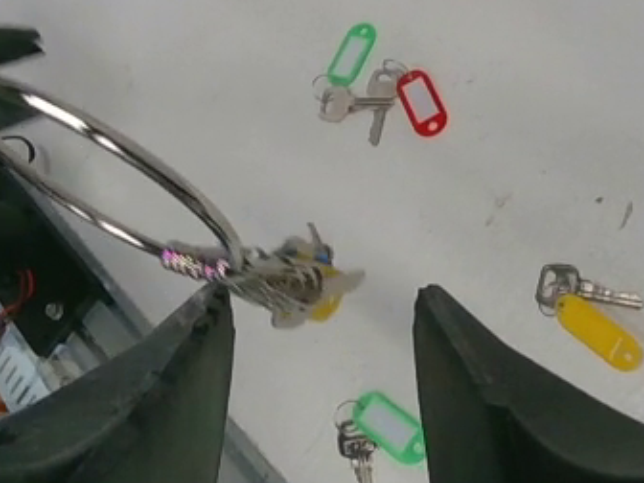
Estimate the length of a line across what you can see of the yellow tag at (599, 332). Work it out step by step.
Physical size ≈ 4.9 cm
Opposite edges: (558, 300), (639, 364)
Size in pixels = √((639 − 558)² + (364 − 300)²) = 103 px
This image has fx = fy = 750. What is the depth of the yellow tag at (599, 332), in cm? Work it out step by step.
Depth = focal length × physical size / size in pixels = 750 × 4.9 / 103 = 35.7 cm
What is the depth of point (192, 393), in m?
0.104
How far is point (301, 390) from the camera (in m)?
0.442
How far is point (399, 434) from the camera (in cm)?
40.6
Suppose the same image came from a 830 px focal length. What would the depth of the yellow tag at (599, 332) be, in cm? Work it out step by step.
Depth = focal length × physical size / size in pixels = 830 × 4.9 / 103 = 39.5 cm
